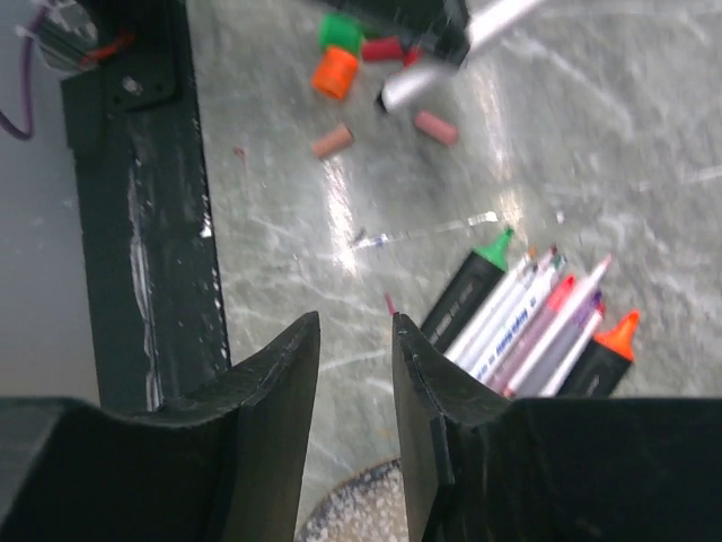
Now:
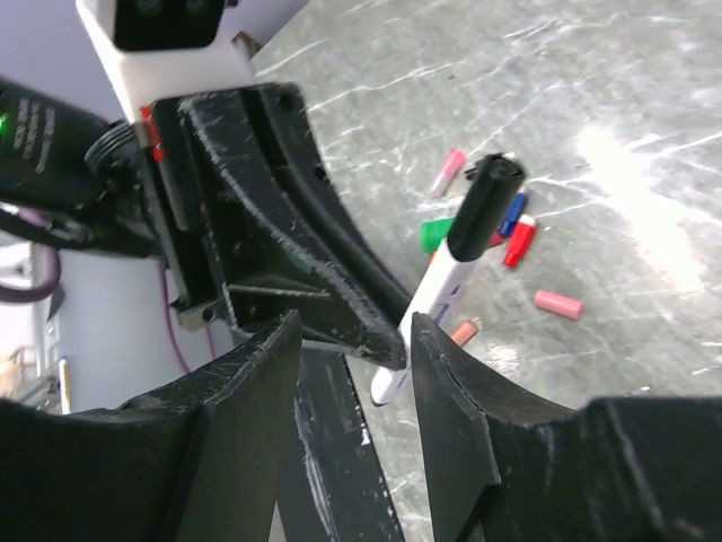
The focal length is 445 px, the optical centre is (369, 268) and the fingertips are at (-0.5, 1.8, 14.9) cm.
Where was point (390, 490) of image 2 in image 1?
[222, 284]
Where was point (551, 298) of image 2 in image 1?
[431, 122]
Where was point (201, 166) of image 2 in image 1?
out of view
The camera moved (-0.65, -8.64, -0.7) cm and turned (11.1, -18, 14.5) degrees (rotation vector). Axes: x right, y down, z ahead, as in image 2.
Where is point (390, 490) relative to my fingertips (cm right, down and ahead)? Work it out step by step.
Match in image 1: (222, 284)
Lens distortion: small
Without the rotation = (222, 284) rotated by (-11.1, 18, -14.5) degrees = (383, 387)
Disparity in y = 387 - 490 = -103 px
Pixels from centre = 387 - 268 = 119 px
Depth = (focal length * move down - pixels from centre * move ahead) / disparity = (445 * (-8.64) - 119 * (-0.7)) / (-103) = (-3844.8 - (-83.3)) / (-103) = -3761.5 / (-103) = 36.5 cm
Right of the camera = (x - centre x) * depth / focal length = (390 - 369) * 36.5 / 445 = 1.7 cm
Down from the camera = (y - centre y) * depth / focal length = (490 - 268) * 36.5 / 445 = 18.2 cm
From the fingertips = (right, down, depth) - fingertips = (1.7, 18.2, 36.5) - (-0.5, 1.8, 14.9) = (2.2, 16.4, 21.6) cm
Between the fingers? no
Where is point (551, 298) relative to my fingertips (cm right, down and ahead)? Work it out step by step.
Match in image 1: (431, 122)
Lens distortion: small
Without the rotation = (431, 122) rotated by (-11.1, 18, -14.5) degrees = (546, 175)
Disparity in y = 175 - 298 = -123 px
Pixels from centre = 175 - 268 = -93 px
Depth = (focal length * move down - pixels from centre * move ahead) / disparity = (445 * (-8.64) - (-93) * (-0.7)) / (-123) = (-3844.8 - 65.1) / (-123) = -3909.9 / (-123) = 31.8 cm
Right of the camera = (x - centre x) * depth / focal length = (551 - 369) * 31.8 / 445 = 13.0 cm
Down from the camera = (y - centre y) * depth / focal length = (298 - 268) * 31.8 / 445 = 2.1 cm
From the fingertips = (right, down, depth) - fingertips = (13.0, 2.1, 31.8) - (-0.5, 1.8, 14.9) = (13.5, 0.3, 16.9) cm
Between the fingers? no
